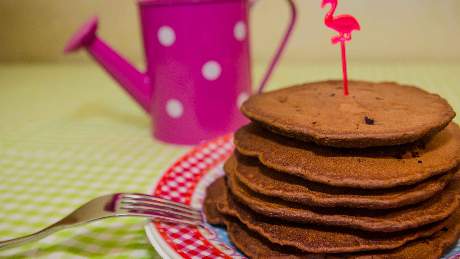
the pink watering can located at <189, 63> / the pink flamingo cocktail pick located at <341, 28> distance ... 5.2 in
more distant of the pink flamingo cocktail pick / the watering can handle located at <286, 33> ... the watering can handle
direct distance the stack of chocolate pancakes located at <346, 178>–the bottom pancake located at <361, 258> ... 1.4 in
